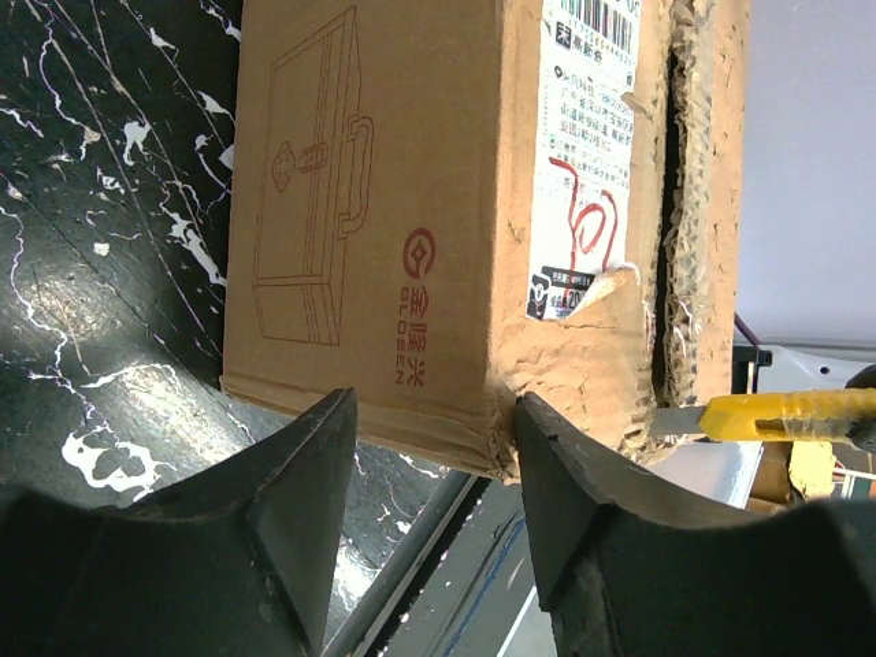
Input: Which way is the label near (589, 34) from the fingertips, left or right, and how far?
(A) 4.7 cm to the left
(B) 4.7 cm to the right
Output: (B)
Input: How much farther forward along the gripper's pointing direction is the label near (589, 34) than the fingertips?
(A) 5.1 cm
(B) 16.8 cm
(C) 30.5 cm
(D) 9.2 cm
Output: (D)
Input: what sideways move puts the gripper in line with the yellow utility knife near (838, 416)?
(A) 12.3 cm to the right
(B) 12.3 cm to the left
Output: (A)
